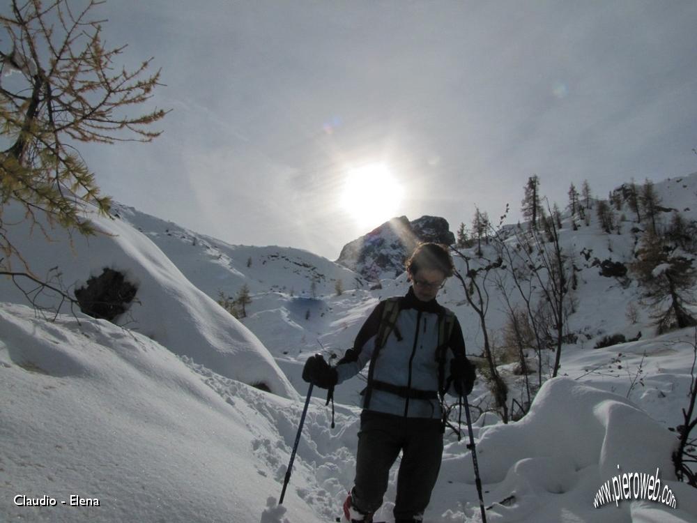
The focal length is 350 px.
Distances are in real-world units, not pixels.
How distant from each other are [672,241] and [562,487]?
47339mm

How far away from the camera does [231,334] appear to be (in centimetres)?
885

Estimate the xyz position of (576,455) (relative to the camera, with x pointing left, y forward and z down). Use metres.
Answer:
(-1.96, 2.98, 1.67)

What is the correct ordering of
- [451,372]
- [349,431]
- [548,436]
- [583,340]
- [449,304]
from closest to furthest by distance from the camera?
[451,372], [548,436], [349,431], [583,340], [449,304]

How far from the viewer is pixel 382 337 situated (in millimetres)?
2498

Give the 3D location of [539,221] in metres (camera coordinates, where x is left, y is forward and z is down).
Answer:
(-34.41, 62.34, -7.21)

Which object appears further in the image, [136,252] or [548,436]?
[136,252]

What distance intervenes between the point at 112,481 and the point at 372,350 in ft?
5.45

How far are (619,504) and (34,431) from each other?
345cm

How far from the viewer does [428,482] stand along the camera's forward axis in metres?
2.21

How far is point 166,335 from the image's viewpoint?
7.73m

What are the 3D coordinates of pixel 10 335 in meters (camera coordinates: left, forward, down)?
(2.61, 2.68, 0.57)

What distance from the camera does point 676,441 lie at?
2.52 m

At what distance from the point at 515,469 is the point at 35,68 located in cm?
517

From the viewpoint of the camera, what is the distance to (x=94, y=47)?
271 centimetres

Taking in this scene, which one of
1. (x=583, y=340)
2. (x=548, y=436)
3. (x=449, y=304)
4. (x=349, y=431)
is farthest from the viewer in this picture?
(x=449, y=304)

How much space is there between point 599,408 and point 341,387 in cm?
1875

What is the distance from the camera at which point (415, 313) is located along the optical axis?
8.36 feet

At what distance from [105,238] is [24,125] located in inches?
301

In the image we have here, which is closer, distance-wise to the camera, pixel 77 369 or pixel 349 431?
pixel 77 369

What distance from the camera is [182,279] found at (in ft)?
33.6

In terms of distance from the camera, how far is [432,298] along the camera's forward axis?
103 inches

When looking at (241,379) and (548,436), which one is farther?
(241,379)
